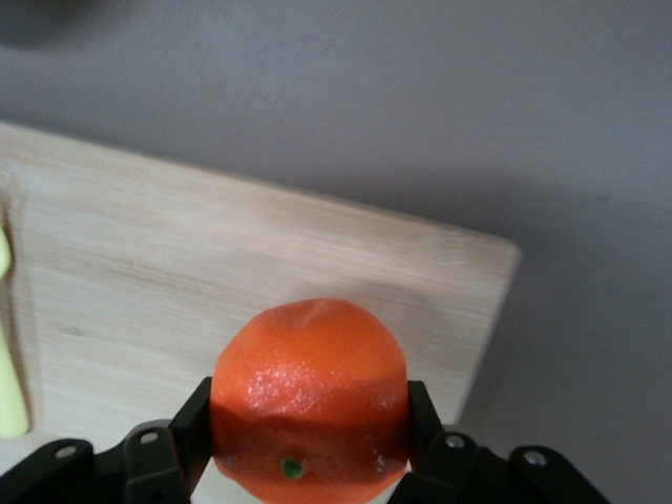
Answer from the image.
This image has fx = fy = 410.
**Distance between the orange at 310,399 and the spot at pixel 167,206 please**
133 mm

**Quick one: depth of the orange at 310,399?**
120 mm

**Estimate the distance from the camera to the spot at pixel 478,24.**
181 mm

**Measure the straight-line distance from the spot at pixel 226,226 to the spot at pixel 398,20.**
126 mm

**What's the camera's distance to the spot at pixel 226,226?**
204 mm

**please estimate depth for the spot at pixel 49,340**
233 mm

